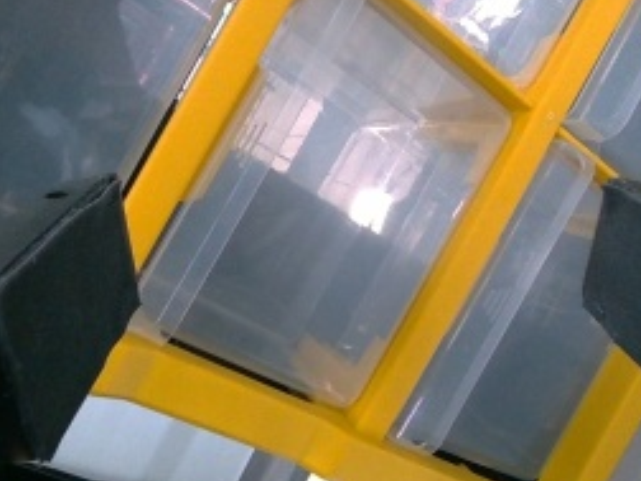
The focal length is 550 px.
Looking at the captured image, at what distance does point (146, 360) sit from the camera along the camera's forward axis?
0.15 metres

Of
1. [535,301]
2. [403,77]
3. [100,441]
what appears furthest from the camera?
[100,441]

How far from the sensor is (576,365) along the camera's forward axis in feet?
0.69

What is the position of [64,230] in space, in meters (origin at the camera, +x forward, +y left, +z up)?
(0.080, 0.037, 0.001)

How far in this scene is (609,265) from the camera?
0.313 ft

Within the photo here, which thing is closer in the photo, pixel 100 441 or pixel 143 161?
pixel 143 161

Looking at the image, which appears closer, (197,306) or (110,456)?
(197,306)

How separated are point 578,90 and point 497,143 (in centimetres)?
3.3

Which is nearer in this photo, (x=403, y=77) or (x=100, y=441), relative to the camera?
(x=403, y=77)

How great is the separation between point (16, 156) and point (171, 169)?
0.04 metres

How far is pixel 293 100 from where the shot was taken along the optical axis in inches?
6.12

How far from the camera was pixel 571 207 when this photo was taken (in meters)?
0.18

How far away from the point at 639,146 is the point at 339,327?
0.13 meters

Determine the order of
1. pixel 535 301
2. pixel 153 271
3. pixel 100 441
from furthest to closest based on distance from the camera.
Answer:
pixel 100 441 → pixel 535 301 → pixel 153 271

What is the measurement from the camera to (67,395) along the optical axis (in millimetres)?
80

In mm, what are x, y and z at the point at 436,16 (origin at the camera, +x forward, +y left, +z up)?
(168, -35, 68)

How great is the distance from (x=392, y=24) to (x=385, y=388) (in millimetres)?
112

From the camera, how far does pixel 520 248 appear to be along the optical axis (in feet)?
0.60

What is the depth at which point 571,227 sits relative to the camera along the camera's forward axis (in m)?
0.20

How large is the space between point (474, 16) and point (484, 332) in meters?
0.10

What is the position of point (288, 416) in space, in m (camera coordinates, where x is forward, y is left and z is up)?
(0.163, 0.009, -0.052)

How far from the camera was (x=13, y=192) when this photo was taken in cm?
14.0
